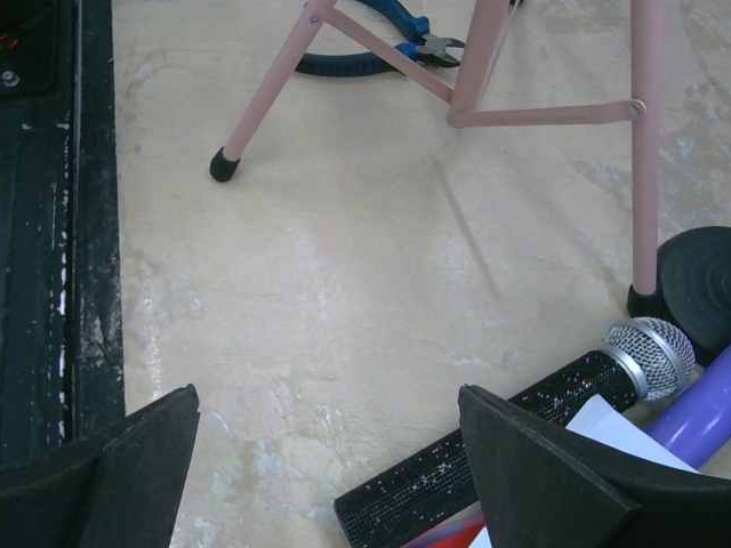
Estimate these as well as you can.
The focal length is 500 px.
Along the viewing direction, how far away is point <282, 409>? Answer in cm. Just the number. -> 31.9
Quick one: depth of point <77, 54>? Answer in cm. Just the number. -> 45.4
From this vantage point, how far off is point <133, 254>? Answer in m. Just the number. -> 0.364
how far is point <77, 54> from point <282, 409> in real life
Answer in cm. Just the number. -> 39.4
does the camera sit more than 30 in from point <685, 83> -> no
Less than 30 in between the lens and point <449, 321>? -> yes
